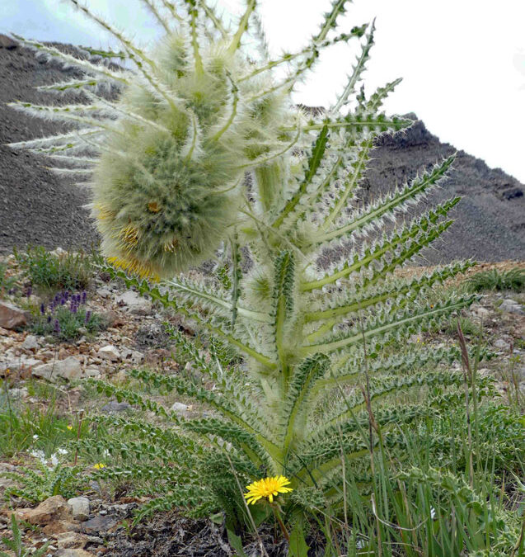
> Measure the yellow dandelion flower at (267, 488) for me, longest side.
about 4.1 cm
